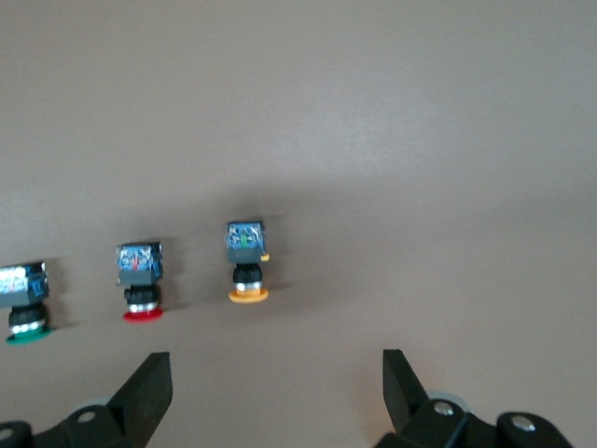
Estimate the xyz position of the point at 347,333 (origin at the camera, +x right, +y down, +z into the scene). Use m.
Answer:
(0.050, 0.116, 0.387)

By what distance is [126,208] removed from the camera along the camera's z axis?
37.1cm

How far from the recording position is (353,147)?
14.15 inches

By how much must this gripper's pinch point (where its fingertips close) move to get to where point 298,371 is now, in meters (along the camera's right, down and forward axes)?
(0.009, 0.099, 0.230)

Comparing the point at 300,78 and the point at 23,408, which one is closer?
the point at 300,78

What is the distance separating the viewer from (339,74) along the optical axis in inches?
13.75

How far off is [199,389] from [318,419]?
13.7 cm

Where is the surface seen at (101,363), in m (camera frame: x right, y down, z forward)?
(-0.220, 0.153, 0.395)

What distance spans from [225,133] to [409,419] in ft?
1.020

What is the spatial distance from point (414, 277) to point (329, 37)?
0.254 m

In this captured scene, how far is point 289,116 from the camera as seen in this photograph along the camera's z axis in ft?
1.167

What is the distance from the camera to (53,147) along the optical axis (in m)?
0.363

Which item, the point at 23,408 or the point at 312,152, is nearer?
the point at 312,152

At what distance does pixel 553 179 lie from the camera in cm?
36.0

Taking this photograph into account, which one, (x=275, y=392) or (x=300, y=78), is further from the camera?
(x=275, y=392)

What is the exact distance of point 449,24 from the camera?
0.341 meters

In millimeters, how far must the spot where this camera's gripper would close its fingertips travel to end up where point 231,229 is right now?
200

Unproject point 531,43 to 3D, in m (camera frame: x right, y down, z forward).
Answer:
(0.221, -0.174, 0.342)

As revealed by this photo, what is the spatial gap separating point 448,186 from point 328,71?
164mm

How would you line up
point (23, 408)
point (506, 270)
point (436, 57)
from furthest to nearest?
point (23, 408)
point (506, 270)
point (436, 57)

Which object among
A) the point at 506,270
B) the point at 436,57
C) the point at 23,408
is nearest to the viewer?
the point at 436,57

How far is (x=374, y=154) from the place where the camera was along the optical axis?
1.181 ft

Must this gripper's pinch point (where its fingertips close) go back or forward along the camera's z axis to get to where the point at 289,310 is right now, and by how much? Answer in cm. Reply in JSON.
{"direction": "forward", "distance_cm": 22.1}

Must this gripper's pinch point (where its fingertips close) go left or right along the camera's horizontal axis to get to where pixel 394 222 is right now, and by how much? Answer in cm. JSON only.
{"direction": "right", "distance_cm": 10.6}

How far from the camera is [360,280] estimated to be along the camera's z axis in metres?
0.378

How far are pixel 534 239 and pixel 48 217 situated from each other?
50.5 centimetres

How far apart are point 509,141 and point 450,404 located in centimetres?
32.9
